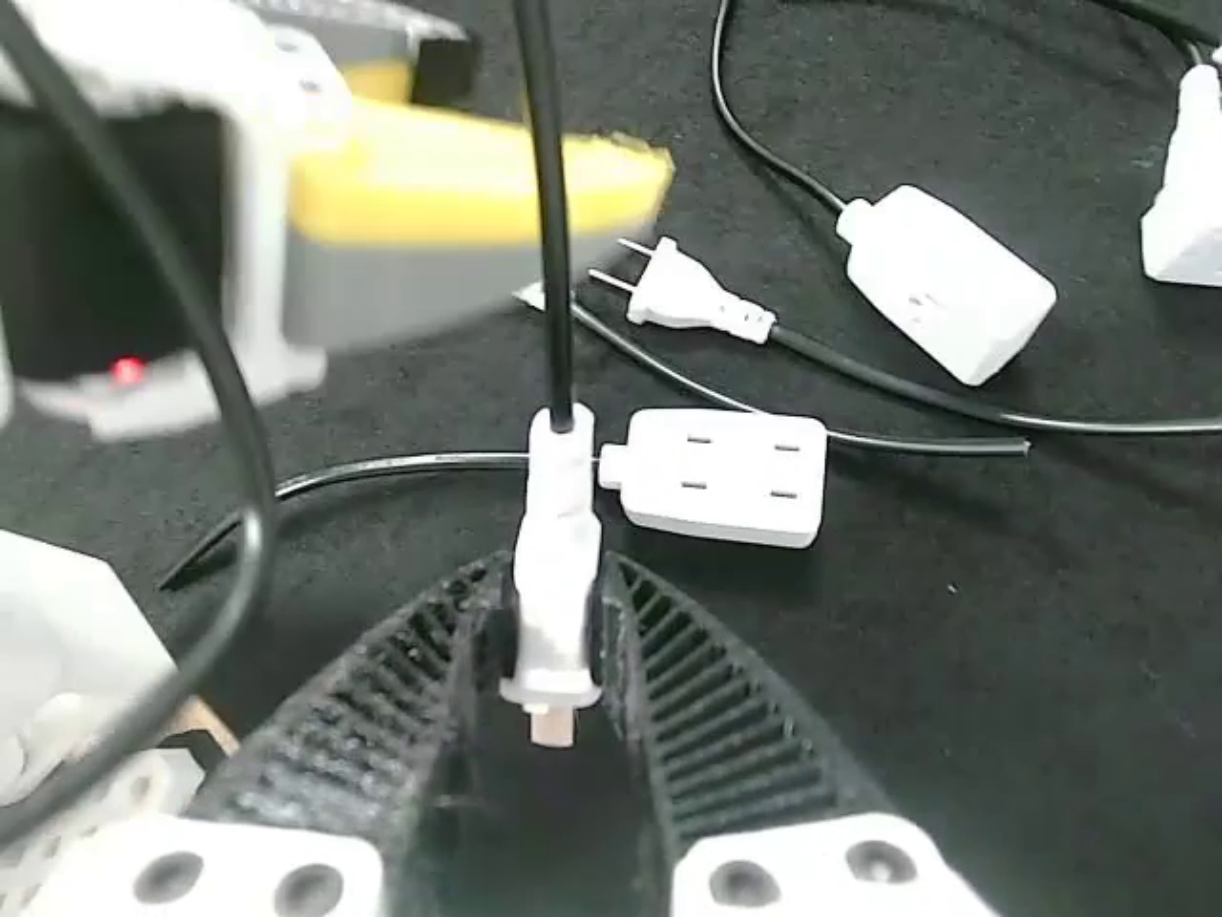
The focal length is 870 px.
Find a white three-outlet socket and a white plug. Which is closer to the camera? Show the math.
White three-outlet socket: pixel (720, 476), depth ≈ 21.1 cm
White plug: pixel (556, 526), depth ≈ 12.7 cm
Compare the depths: 12.7 < 21.1
Closer to the camera: white plug
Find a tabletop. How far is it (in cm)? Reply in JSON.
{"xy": [1068, 669], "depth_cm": 20.9}
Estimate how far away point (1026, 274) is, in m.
0.207
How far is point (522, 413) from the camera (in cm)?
24.2
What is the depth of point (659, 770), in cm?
8.8
